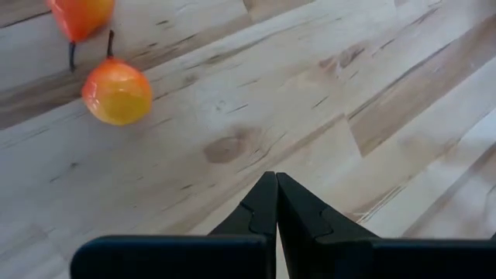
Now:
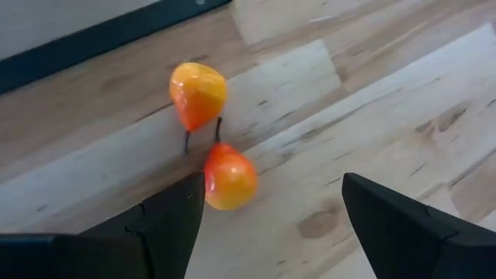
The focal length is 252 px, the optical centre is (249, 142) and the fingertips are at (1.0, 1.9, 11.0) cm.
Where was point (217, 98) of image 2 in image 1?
[99, 2]
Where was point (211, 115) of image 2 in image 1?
[95, 23]
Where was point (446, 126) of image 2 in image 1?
[346, 63]
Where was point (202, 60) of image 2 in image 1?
out of view
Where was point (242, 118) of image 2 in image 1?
[139, 37]
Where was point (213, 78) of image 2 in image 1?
out of view
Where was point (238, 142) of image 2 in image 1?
[135, 61]
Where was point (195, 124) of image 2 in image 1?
[78, 33]
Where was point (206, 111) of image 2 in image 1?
[88, 18]
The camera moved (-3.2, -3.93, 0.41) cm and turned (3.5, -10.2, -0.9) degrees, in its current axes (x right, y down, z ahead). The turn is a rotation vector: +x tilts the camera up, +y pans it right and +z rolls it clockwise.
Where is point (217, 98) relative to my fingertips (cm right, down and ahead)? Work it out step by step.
Match in image 1: (99, 2)
Lens distortion: small
With the camera's turn undone = (99, 2) rotated by (-3.5, 10.2, 0.9) degrees = (160, 30)
Disparity in y = 30 - 98 = -68 px
Pixels from centre = 30 - 142 = -112 px
Depth = (focal length × move down - pixels from centre × move ahead) / disparity = (252 × (-3.93) - (-112) × 0.41) / (-68) = (-990.36 - (-45.92)) / (-68) = -944.44 / (-68) = 13.9 cm
Right of the camera = (x - centre x) × depth / focal length = (217 - 249) × 13.9 / 252 = -1.8 cm
Down from the camera = (y - centre y) × depth / focal length = (98 - 142) × 13.9 / 252 = -2.4 cm
Offset = (right, down, depth) - fingertips = (-1.8, -2.4, 13.9) - (1.0, 1.9, 11.0) = (-2.8, -4.3, 2.9) cm
Between the fingers? no
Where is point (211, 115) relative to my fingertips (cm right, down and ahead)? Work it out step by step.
Match in image 1: (95, 23)
Lens distortion: small
With the camera's turn undone = (95, 23) rotated by (-3.5, 10.2, 0.9) degrees = (156, 48)
Disparity in y = 48 - 115 = -67 px
Pixels from centre = 48 - 142 = -94 px
Depth = (focal length × move down - pixels from centre × move ahead) / disparity = (252 × (-3.93) - (-94) × 0.41) / (-67) = (-990.36 - (-38.54)) / (-67) = -951.82 / (-67) = 14.2 cm
Right of the camera = (x - centre x) × depth / focal length = (211 - 249) × 14.2 / 252 = -2.1 cm
Down from the camera = (y - centre y) × depth / focal length = (115 - 142) × 14.2 / 252 = -1.5 cm
Offset = (right, down, depth) - fingertips = (-2.1, -1.5, 14.2) - (1.0, 1.9, 11.0) = (-3.1, -3.4, 3.2) cm
Between the fingers? no
